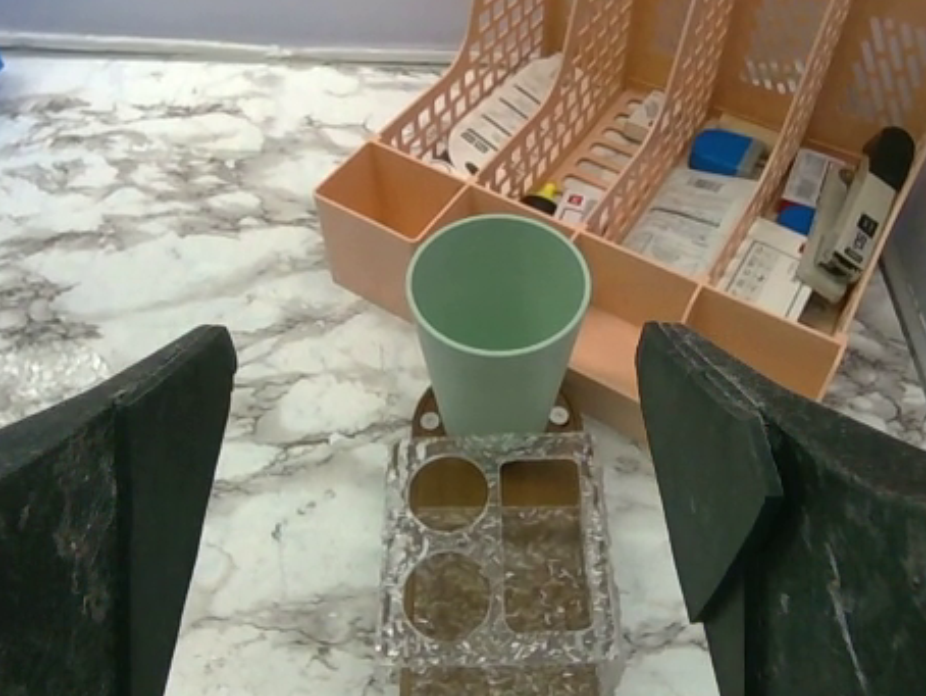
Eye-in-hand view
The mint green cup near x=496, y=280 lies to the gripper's right.
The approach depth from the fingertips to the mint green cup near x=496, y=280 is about 177mm.
